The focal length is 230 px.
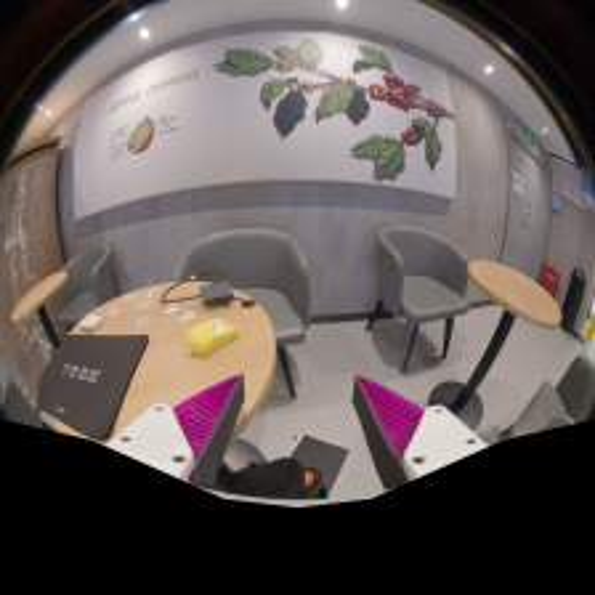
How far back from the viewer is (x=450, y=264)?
132.4cm

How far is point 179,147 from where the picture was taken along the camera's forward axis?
1.048 meters

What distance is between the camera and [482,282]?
0.633m

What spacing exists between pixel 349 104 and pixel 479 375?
1685mm

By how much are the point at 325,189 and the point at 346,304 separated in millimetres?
870

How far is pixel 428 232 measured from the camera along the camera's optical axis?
1.400 metres

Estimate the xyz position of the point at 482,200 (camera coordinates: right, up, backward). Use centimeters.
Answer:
(160.6, 83.7, -139.0)

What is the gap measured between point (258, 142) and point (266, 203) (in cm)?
39.2

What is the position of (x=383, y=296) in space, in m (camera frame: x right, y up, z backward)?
(0.529, 0.003, -1.368)

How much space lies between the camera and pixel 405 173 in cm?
125.7

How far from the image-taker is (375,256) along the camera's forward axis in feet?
5.216

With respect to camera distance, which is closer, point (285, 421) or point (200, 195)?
point (285, 421)

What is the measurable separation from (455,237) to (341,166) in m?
1.143

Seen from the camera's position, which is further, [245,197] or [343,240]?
[343,240]

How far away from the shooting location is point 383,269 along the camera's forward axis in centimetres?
129.5

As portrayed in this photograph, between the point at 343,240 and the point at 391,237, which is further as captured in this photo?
the point at 343,240

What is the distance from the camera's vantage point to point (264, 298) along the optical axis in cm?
118.9

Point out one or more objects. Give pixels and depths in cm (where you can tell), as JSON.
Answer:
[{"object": "dark flat case", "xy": [81, 391]}, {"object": "round wooden table", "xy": [147, 359], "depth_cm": 33.6}]
